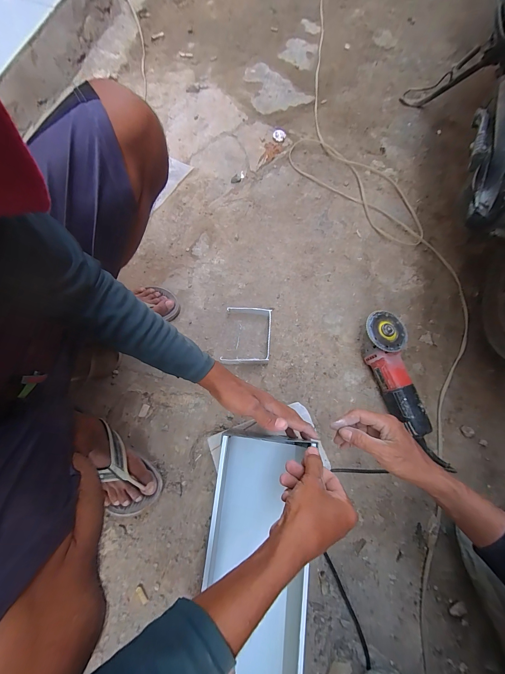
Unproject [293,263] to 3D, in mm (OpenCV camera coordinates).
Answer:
(106, -193, 705)

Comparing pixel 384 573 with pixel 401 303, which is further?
pixel 401 303

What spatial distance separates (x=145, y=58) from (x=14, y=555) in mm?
1406

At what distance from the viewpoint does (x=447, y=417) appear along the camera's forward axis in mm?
589

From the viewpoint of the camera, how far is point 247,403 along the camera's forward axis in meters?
0.380

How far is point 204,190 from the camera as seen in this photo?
782 millimetres

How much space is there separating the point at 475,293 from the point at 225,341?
0.656 m

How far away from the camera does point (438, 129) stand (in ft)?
2.705

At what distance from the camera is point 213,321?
0.660m

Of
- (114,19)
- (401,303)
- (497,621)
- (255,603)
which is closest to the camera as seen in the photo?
(255,603)

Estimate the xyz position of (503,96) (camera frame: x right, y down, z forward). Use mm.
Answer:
(470, -450, 505)

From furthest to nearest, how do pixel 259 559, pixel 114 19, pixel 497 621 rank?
pixel 114 19
pixel 497 621
pixel 259 559

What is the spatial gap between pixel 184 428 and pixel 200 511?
0.160 m

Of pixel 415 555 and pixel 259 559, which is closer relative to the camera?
pixel 259 559

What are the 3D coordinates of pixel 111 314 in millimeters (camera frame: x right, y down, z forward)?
(-182, -30, 349)

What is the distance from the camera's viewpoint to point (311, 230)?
740 mm

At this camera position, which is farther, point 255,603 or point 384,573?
point 384,573

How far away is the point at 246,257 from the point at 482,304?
0.586 meters

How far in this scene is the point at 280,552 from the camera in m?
0.269

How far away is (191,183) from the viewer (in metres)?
0.790

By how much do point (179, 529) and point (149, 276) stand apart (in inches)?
22.47

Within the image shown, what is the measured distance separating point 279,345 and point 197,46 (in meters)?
1.106

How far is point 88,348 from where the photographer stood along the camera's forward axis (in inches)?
24.34
